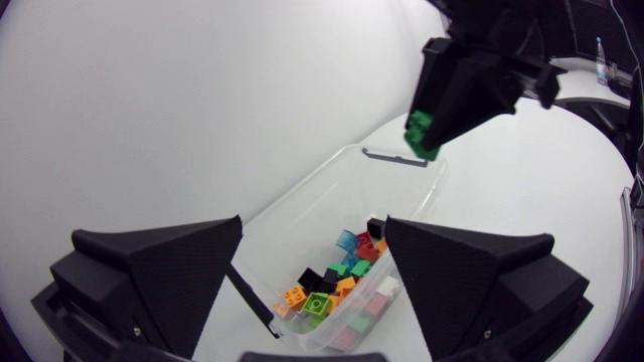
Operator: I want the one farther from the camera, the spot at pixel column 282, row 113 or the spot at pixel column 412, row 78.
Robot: Probably the spot at pixel column 412, row 78.
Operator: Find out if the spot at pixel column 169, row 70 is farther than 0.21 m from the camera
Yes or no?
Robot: yes
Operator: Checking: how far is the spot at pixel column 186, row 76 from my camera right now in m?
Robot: 0.437 m from the camera.
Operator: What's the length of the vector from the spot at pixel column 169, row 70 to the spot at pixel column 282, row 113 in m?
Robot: The distance is about 0.318 m.
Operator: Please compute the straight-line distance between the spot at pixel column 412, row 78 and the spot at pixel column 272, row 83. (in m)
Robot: My estimate is 0.700 m.
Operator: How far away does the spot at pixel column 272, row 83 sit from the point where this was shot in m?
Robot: 0.569 m from the camera.
